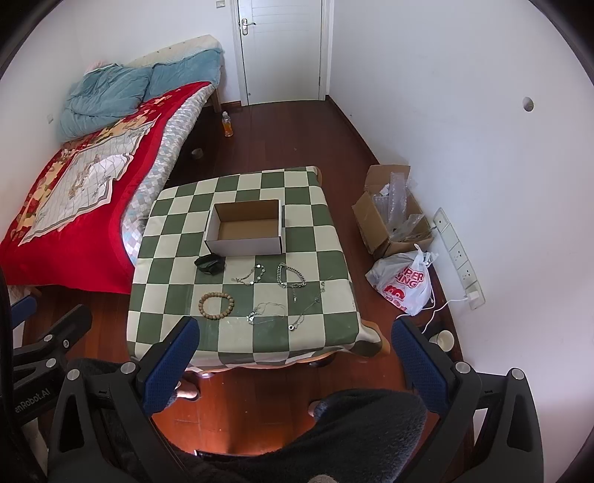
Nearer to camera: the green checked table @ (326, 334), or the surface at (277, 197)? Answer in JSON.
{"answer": "green checked table @ (326, 334)"}
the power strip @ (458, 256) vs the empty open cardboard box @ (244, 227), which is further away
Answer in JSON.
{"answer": "power strip"}
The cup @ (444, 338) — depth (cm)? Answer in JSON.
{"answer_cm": 71.7}
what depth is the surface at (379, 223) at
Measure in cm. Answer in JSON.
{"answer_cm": 93.2}
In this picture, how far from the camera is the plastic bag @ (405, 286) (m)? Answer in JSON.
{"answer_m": 0.798}
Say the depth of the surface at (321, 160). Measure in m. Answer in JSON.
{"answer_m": 1.480}
